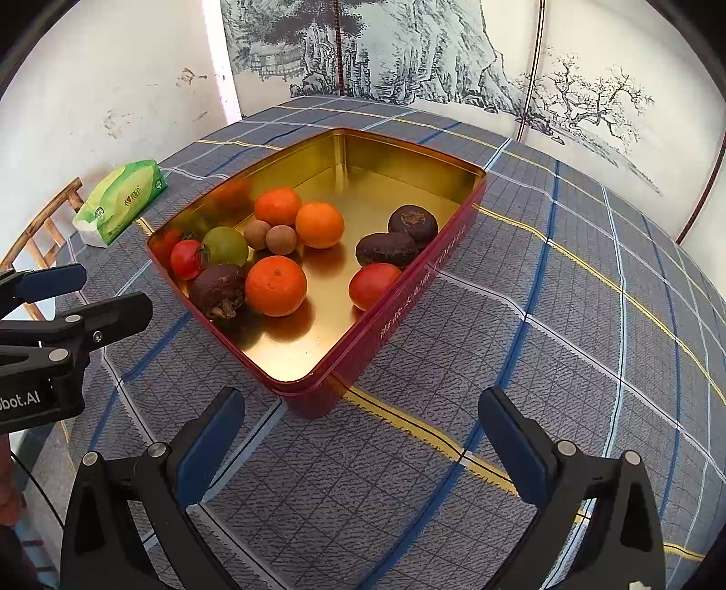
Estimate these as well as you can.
Q1. Looking at this photo, what's the depth of pixel (349, 454)? A rough figure will do.
A1. ~127 mm

Q2. whether pixel (551, 425) is farther from the viewer than pixel (420, 151)
A2. no

Q3. How far into the scene is pixel (269, 109), counting from the camera? A rough figure will do.
A3. ~514 mm

Q4. Please tell me the depth of pixel (492, 101) as seen from the camera. A rough figure will do.
A4. ~457 mm

Q5. How far is pixel (162, 236) from where the picture was taken? A rough figure will do.
A5. ~171 mm

